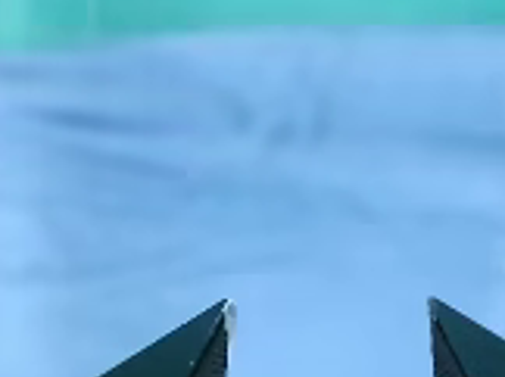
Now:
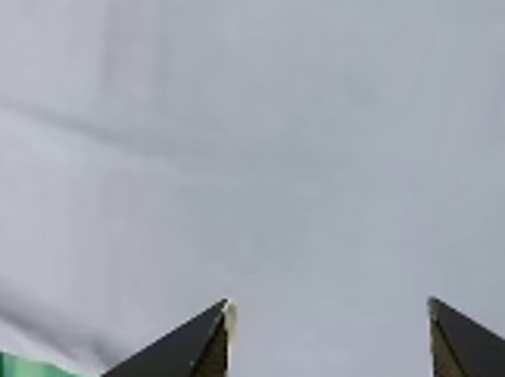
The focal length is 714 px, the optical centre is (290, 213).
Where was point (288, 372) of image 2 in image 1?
out of view
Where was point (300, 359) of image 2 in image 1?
out of view
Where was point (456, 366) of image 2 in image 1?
on the gripper
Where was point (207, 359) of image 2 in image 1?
on the gripper
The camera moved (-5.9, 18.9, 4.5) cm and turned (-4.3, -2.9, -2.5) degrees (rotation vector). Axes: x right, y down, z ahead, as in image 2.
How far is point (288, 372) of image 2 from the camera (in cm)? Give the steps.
Same point in image 1: out of view, so can't triangulate
Depth ~ 39.8 cm
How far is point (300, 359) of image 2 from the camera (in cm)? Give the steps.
Same point in image 1: out of view, so can't triangulate
Depth ~ 39.5 cm
